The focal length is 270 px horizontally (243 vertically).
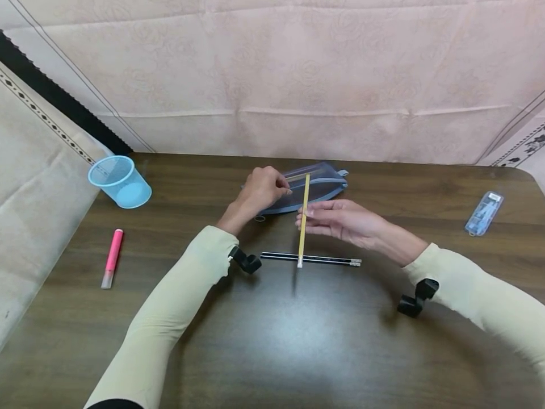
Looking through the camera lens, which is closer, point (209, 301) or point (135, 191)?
point (209, 301)

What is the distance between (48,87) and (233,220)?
0.446 metres

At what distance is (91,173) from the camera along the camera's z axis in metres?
0.565

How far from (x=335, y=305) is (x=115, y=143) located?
0.666 meters

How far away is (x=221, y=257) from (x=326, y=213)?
0.176m

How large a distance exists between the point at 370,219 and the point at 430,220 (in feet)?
0.774

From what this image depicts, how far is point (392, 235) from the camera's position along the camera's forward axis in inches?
15.32

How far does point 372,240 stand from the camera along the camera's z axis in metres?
0.400

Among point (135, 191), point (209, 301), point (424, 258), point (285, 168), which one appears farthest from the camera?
point (285, 168)

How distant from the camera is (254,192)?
17.68 inches

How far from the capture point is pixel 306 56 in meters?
0.428

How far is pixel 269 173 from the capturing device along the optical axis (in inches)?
18.76

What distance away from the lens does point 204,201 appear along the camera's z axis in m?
0.607

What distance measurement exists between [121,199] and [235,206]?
1.092 ft

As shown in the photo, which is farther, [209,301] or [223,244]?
[209,301]

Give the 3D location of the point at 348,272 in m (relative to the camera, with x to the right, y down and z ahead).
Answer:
(0.141, 0.140, 0.500)

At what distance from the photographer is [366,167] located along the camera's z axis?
67.2 centimetres

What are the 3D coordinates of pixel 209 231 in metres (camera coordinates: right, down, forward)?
(-0.098, 0.047, 0.416)

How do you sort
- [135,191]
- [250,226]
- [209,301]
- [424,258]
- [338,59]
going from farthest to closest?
1. [135,191]
2. [250,226]
3. [209,301]
4. [338,59]
5. [424,258]

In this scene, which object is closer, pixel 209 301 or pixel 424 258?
pixel 424 258

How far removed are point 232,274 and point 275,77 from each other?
40.0 centimetres

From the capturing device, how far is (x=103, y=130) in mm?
629

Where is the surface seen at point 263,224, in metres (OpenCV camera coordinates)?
(-0.019, 0.047, 0.563)
